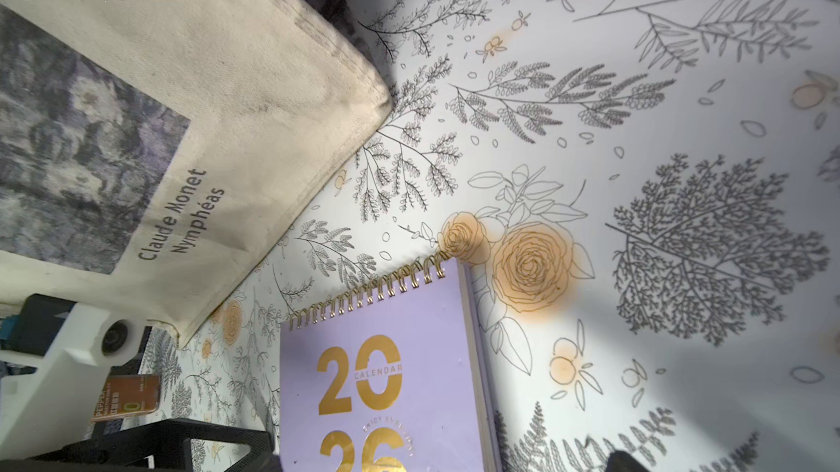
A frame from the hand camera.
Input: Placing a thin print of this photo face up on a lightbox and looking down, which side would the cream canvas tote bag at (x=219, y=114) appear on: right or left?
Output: Left.
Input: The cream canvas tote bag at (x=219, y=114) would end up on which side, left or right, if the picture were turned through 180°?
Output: Right.
